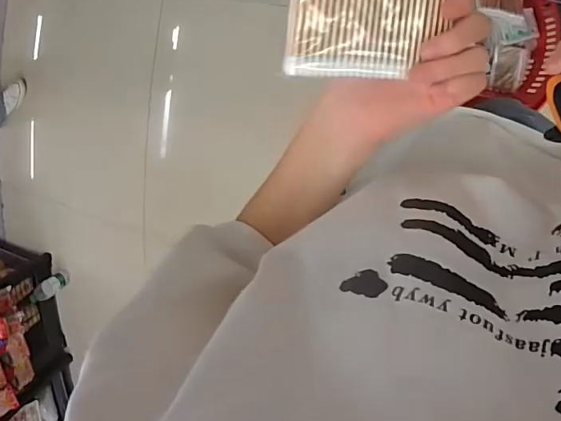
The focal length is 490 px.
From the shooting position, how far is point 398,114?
322mm

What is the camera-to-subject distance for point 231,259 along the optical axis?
36.3cm

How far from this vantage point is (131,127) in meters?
1.529

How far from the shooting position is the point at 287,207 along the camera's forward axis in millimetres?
367

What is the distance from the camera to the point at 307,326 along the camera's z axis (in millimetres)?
248

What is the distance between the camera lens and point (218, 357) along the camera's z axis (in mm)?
232

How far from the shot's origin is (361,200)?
34.0 cm
